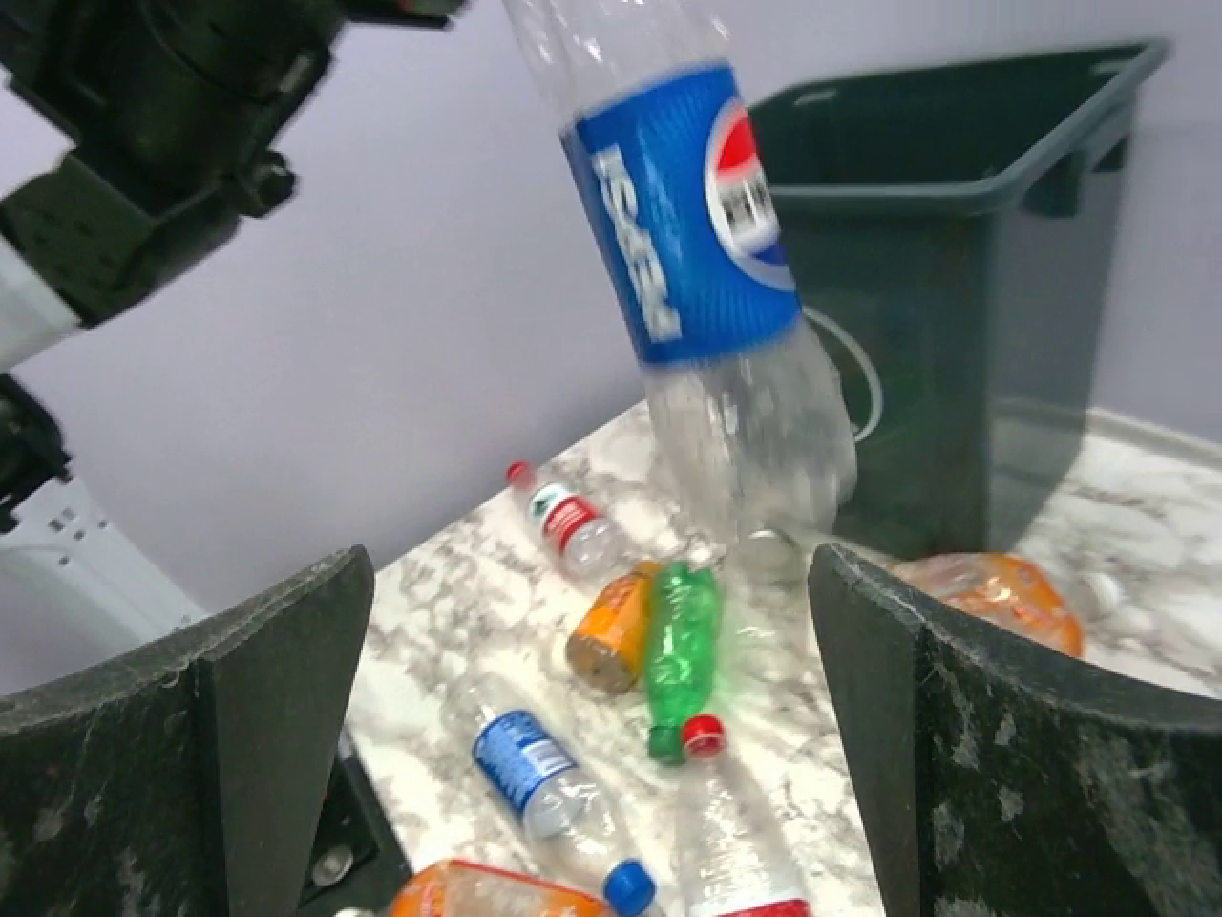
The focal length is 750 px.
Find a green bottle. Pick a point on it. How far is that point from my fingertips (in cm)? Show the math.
Where the fingertips would meet: pixel (587, 562), depth ≈ 14.9 cm
Green bottle: pixel (684, 600), depth ≈ 61.4 cm
Ahead = object depth - fingertip depth = 61.4 - 14.9 = 46.5 cm
Right of the fingertips ≈ 6.1 cm
Down from the fingertips ≈ 9.2 cm
Straight-line distance = √(ahead² + right² + down²) = √(46.5² + 6.1² + 9.2²) = 47.8 cm
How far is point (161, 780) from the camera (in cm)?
8.2
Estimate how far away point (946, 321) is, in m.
0.460
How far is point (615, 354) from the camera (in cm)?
101.2
